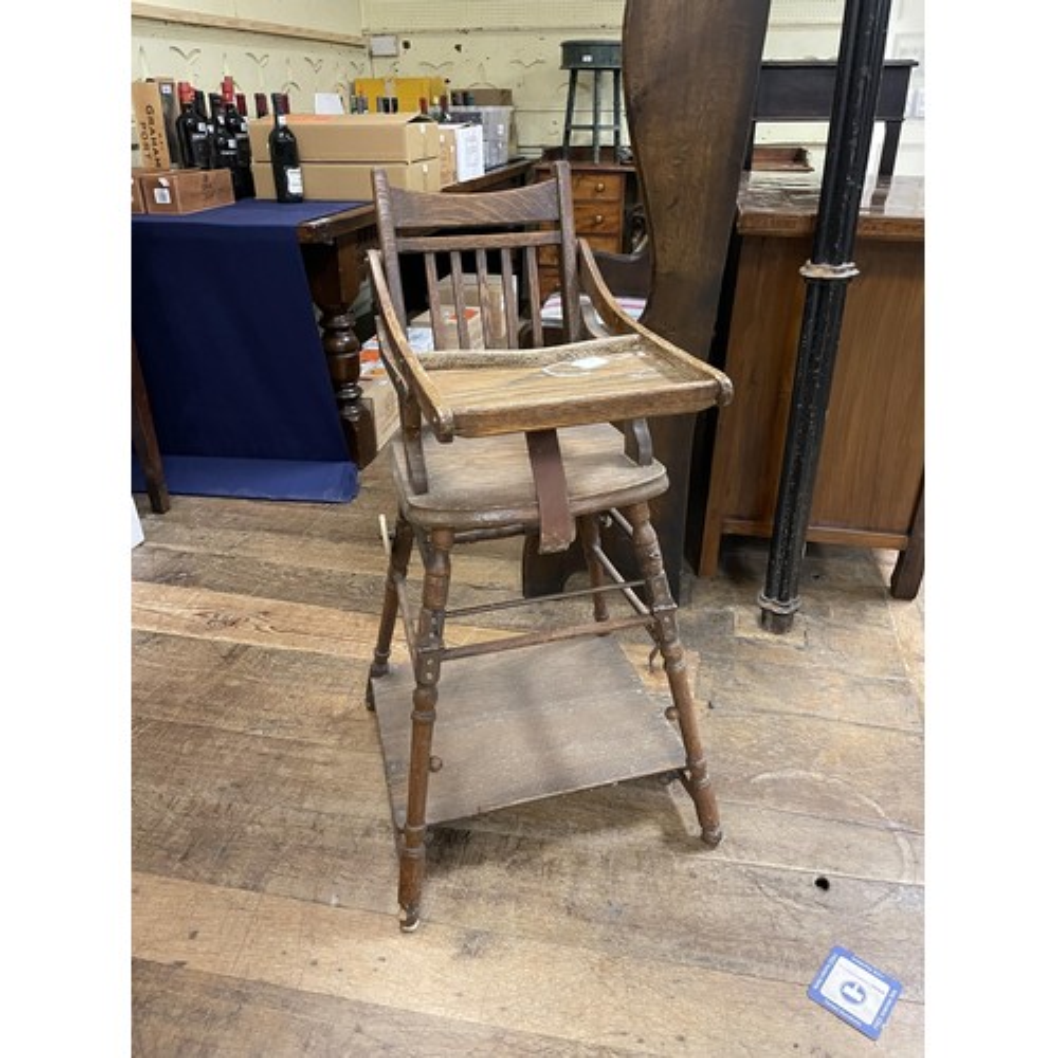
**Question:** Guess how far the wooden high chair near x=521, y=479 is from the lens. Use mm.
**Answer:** 1731 mm.

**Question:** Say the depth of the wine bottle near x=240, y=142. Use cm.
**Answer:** 291 cm.

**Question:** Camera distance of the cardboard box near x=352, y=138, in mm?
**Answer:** 2777 mm.

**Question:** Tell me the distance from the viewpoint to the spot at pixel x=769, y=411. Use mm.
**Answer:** 2249 mm.

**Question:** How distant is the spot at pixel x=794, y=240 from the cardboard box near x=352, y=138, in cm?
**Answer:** 116 cm.

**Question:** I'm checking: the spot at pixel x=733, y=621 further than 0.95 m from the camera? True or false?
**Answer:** True.

